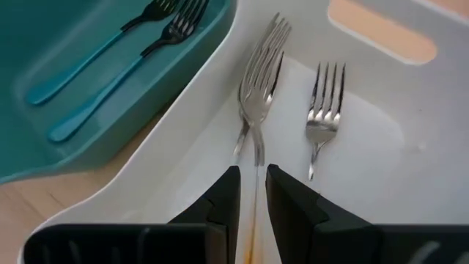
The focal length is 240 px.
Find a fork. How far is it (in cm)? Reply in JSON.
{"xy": [326, 105], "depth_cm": 16.7}
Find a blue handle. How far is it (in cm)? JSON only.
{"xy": [42, 92], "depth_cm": 20.2}
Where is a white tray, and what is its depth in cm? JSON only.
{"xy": [393, 169], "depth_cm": 15.7}
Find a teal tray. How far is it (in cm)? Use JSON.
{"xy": [54, 29], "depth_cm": 20.3}
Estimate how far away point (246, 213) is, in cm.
16.0
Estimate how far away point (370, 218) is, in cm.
15.1
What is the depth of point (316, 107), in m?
0.169
